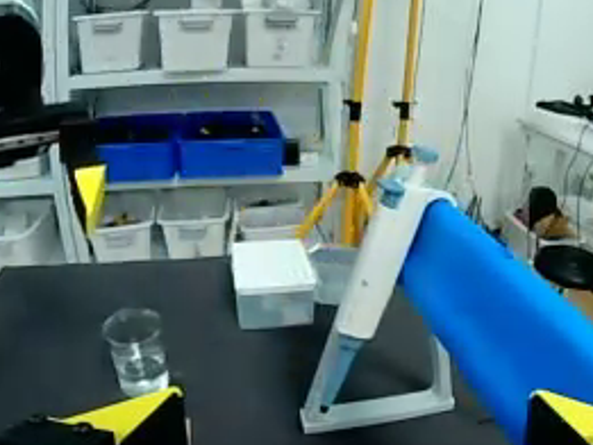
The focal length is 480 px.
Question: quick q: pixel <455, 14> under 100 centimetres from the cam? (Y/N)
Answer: N

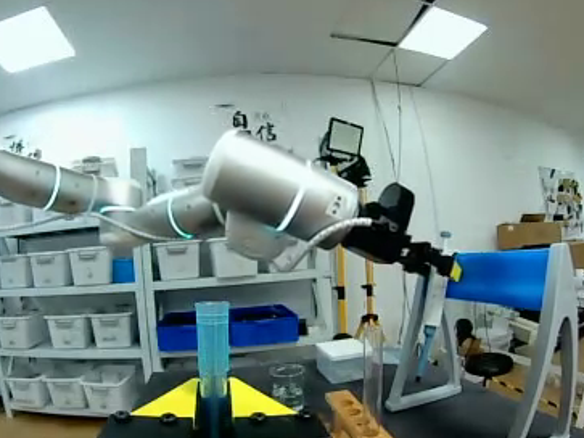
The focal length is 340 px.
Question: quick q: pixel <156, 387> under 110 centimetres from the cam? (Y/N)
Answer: Y

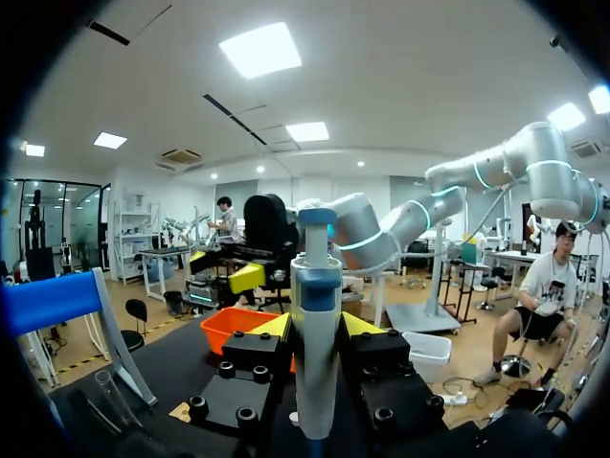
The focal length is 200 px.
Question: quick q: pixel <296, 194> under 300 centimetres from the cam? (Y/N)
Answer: N

